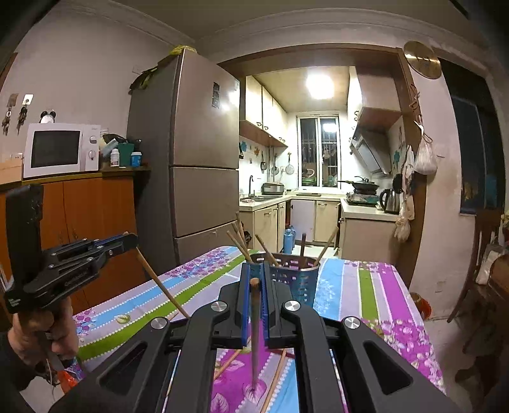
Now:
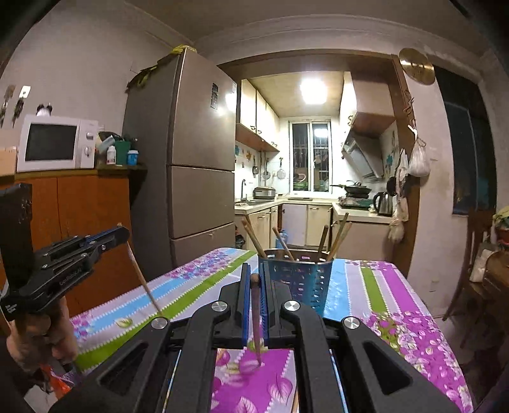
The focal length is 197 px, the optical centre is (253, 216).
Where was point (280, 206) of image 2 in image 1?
[288, 201]
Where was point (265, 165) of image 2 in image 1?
[273, 161]
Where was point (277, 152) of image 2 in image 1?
[286, 147]
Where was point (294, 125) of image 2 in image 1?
[302, 119]
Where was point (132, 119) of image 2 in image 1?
[136, 121]
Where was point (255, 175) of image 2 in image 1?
[263, 171]
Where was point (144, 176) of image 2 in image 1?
[148, 176]
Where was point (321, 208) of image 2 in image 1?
[329, 204]
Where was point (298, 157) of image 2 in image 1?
[307, 152]
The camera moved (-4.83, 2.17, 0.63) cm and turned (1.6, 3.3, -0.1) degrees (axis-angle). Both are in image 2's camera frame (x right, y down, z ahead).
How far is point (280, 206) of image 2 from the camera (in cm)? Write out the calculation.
Match in image 1: (288, 201)
Lens distortion: small
Corrected for the turn = (288, 201) rotated by (-1.6, -3.3, 0.1) degrees = (276, 207)
Shift in x = 276 - 280 = -4 px, too small to triangulate
Depth by eye ≈ 304.0 cm
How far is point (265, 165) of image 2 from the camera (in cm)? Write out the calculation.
Match in image 1: (273, 161)
Lens distortion: small
Corrected for the turn = (273, 161) rotated by (-1.6, -3.3, 0.1) degrees = (262, 167)
Shift in x = 262 - 265 = -3 px, too small to triangulate
Depth by eye ≈ 352.3 cm
